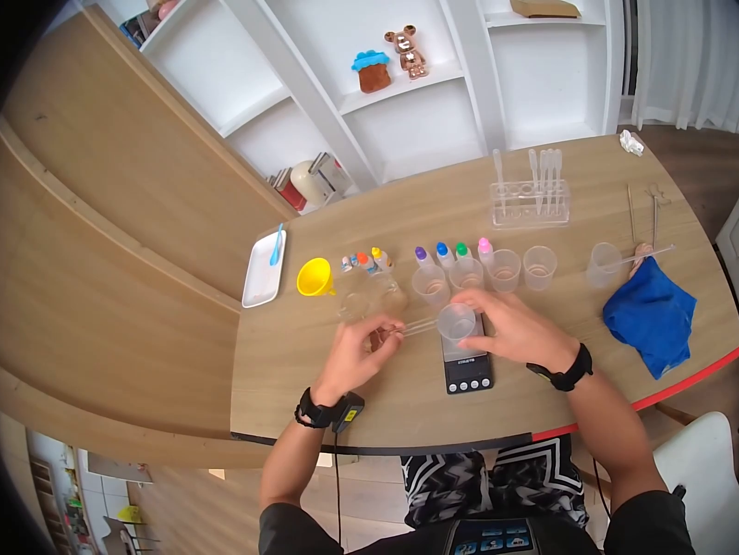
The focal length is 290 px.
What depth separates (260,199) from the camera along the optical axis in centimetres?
109.7

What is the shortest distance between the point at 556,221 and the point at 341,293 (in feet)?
1.473

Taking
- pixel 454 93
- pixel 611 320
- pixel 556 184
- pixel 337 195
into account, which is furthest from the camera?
pixel 337 195

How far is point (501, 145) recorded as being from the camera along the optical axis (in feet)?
4.394

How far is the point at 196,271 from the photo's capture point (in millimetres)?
777

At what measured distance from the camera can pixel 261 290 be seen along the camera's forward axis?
2.244 feet

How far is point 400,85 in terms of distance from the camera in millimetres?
1158

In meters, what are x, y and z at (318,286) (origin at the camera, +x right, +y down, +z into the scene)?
(-0.082, 0.013, 0.447)

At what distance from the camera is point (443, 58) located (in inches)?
41.00

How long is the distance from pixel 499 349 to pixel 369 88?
4.388ft

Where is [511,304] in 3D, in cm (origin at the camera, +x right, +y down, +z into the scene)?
(16.8, 3.3, 30.8)

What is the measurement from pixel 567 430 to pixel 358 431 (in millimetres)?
341

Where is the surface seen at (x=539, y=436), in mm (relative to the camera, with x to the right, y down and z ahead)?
(240, 231, 309)

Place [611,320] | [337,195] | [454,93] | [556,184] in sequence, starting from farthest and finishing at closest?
[337,195]
[454,93]
[556,184]
[611,320]

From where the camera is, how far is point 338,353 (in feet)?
1.192

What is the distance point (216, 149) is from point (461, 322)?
106.4 centimetres

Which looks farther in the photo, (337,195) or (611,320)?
(337,195)

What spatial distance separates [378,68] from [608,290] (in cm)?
131.1

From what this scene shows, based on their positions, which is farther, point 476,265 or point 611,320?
point 476,265

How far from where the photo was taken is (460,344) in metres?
0.360

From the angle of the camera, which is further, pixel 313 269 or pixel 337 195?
pixel 337 195

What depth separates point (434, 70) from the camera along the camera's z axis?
1091 millimetres

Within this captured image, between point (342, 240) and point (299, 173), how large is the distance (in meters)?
1.224
